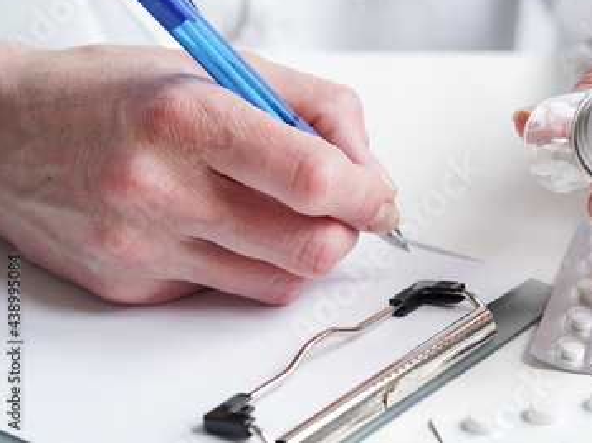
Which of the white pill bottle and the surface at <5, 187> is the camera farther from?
The surface at <5, 187>, it's more distant.

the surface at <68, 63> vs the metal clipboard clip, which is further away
That's the surface at <68, 63>.

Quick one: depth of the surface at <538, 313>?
The camera is 44.2 centimetres from the surface at <538, 313>.

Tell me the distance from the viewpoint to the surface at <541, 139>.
It's about 40.2 centimetres away.

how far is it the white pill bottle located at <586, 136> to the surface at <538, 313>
That's roughly 8.4 centimetres.

